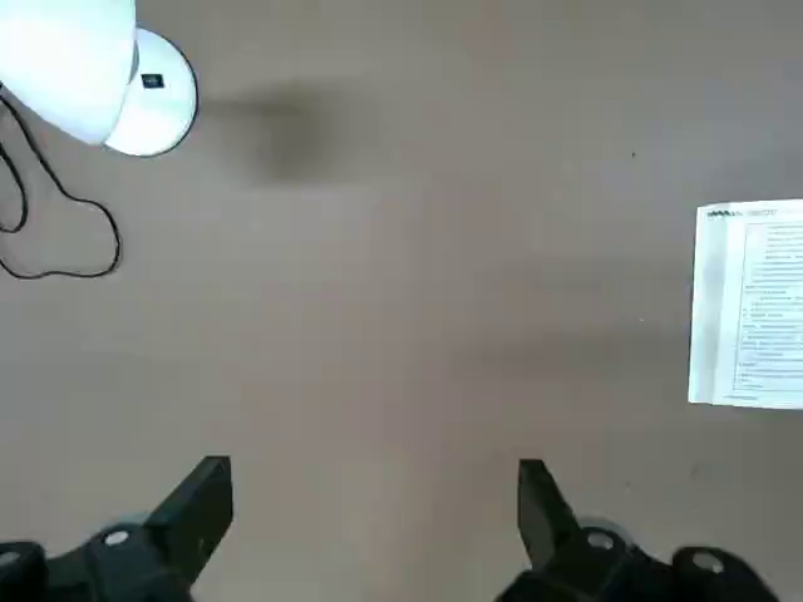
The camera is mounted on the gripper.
wrist cam up-down from the gripper's centerline to the white lamp: 17.5 cm up
end effector to the white lamp axial: 16.1 cm
lateral gap from the gripper to the white lamp: 18.4 cm to the left
